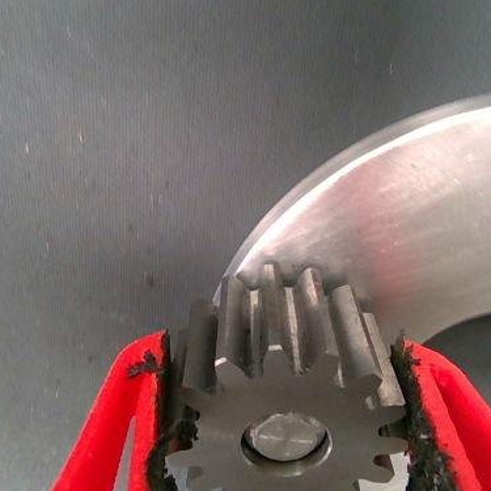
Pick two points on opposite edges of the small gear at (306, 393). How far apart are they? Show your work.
Physical size ≈ 3.7 cm
Edge pixels: (175, 387), (402, 399)
Size in the image = √((402 − 175)² + (399 − 387)²) = 227 px
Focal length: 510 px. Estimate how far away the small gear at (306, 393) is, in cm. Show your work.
Distance from the camera = focal length × physical size / size in the image = 510 × 3.7 / 227 = 8.3 cm
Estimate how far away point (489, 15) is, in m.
0.088
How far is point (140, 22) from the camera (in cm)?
9.0
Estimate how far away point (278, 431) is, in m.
0.090
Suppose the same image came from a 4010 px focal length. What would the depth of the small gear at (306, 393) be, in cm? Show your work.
Distance from the camera = focal length × physical size / size in the image = 4010 × 3.7 / 227 = 65.4 cm
